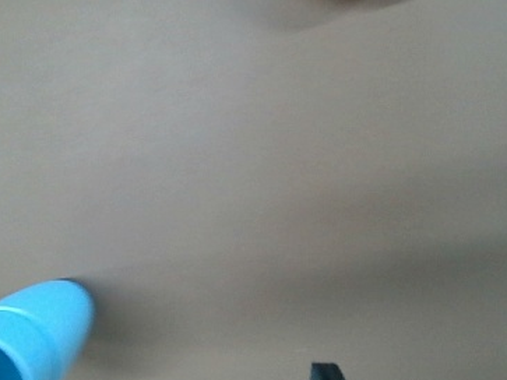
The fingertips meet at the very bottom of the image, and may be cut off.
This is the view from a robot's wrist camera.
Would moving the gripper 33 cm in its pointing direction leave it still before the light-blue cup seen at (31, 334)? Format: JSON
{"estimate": false}
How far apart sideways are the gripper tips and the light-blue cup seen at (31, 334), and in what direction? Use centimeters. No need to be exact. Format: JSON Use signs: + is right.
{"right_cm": -9}
